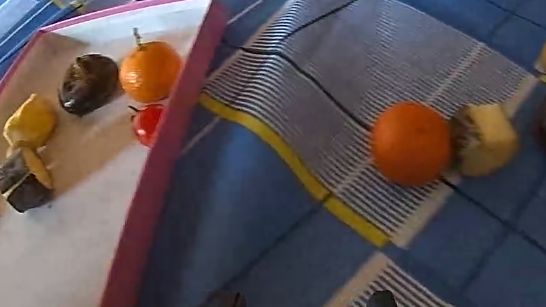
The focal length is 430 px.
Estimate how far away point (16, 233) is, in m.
0.231
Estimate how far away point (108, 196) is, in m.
0.232
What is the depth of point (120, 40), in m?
0.322
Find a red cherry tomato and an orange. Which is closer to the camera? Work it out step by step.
Red cherry tomato: pixel (145, 120), depth ≈ 23.1 cm
Orange: pixel (410, 143), depth ≈ 18.8 cm
Compare the depths: 18.8 < 23.1
Closer: orange
